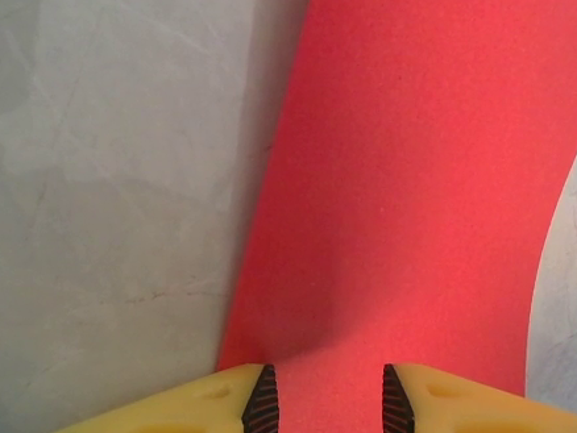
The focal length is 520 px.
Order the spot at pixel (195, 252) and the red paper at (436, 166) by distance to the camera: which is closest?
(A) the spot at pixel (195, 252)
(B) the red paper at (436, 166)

(A) the spot at pixel (195, 252)

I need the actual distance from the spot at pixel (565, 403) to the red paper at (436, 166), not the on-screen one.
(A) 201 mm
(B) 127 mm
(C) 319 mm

(B) 127 mm

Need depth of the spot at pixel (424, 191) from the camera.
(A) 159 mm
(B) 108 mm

(B) 108 mm

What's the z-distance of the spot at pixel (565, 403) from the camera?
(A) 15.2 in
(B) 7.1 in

(B) 7.1 in

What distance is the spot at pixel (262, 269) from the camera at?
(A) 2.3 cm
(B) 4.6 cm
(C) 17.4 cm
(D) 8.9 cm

(D) 8.9 cm

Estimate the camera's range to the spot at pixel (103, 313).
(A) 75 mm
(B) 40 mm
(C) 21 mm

(A) 75 mm

